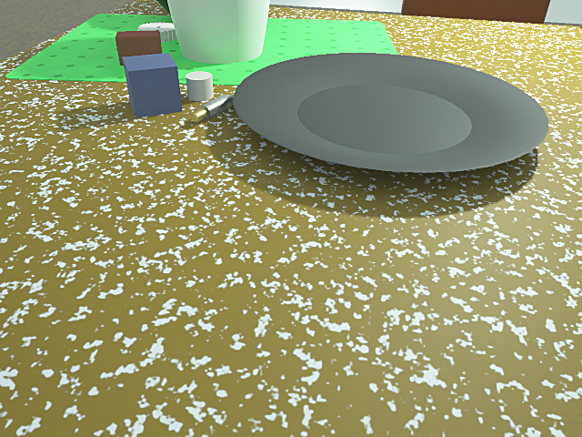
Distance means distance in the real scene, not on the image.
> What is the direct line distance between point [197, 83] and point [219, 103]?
Roughly 4 centimetres.
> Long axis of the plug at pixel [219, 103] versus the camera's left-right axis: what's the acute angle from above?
Roughly 59 deg.
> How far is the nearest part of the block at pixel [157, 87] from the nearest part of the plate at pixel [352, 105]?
Roughly 5 centimetres.
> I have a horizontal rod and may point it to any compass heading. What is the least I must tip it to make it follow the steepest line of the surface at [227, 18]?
Roughly 82 deg.
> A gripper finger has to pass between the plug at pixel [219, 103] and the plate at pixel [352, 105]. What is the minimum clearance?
Roughly 1 centimetre.
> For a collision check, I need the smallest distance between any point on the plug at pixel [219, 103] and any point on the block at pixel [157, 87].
Roughly 2 centimetres.
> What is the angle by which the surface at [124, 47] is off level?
Roughly 90 deg.
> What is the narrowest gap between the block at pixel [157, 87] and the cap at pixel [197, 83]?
Roughly 1 centimetre.
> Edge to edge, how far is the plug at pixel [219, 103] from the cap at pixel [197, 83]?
Roughly 2 centimetres.
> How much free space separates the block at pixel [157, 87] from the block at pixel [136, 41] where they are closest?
Roughly 9 centimetres.
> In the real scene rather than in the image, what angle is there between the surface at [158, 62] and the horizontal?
Roughly 0 deg.
